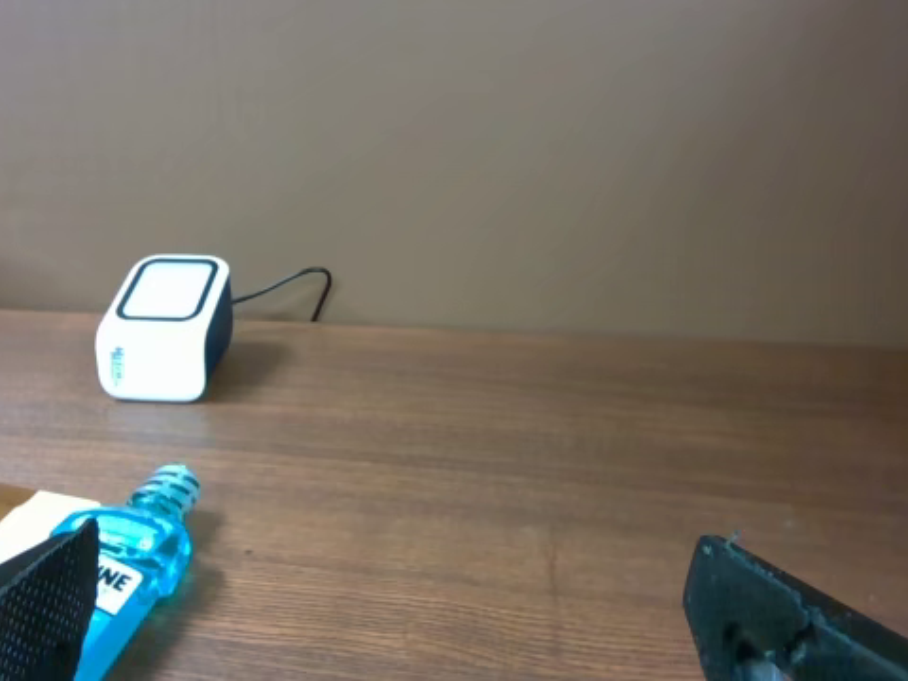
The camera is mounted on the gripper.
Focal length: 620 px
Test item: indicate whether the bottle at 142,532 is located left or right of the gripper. Left, as far as I can tell.
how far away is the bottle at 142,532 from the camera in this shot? 30.6 cm, roughly.
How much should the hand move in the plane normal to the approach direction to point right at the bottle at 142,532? The gripper should go 12.6 cm to the left and 14.5 cm down.
